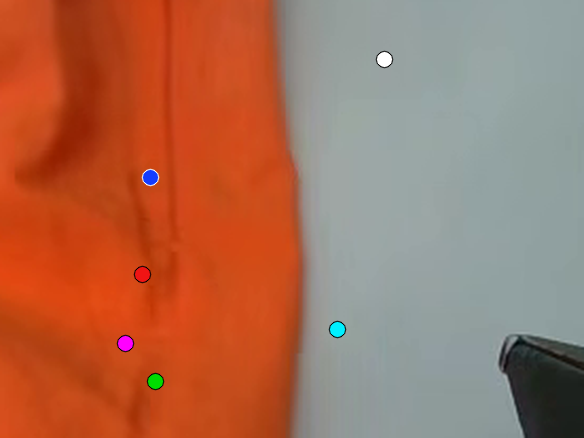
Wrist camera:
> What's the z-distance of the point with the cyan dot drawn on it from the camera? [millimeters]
Approx. 220 millimetres.
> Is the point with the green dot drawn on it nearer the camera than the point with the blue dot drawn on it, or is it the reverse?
The point with the green dot drawn on it.
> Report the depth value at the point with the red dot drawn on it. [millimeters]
Approx. 226 millimetres.
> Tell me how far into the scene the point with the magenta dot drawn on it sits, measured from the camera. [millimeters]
Approx. 213 millimetres.
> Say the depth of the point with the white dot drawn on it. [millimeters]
Approx. 284 millimetres.
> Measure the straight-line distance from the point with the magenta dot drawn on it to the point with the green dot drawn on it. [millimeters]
Approx. 15 millimetres.
